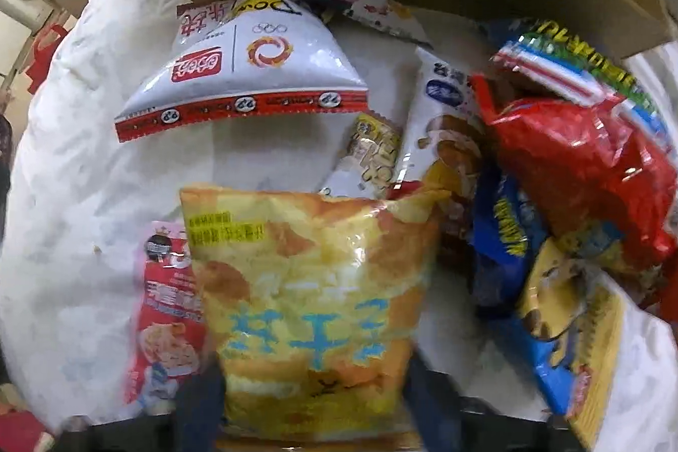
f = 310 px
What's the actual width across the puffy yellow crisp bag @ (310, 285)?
0.060 m
